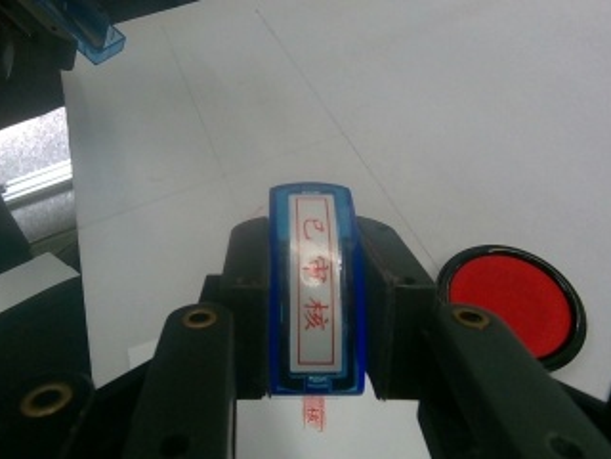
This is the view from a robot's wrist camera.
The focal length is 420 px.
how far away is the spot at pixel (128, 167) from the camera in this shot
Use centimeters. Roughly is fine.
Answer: 30 centimeters
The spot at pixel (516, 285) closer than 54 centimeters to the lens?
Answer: Yes
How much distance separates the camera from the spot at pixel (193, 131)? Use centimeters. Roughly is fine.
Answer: 32 centimeters
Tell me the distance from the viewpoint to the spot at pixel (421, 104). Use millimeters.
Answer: 318 millimeters
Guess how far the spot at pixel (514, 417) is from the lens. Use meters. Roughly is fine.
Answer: 0.05 meters
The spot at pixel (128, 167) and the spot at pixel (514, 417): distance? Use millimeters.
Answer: 304 millimeters
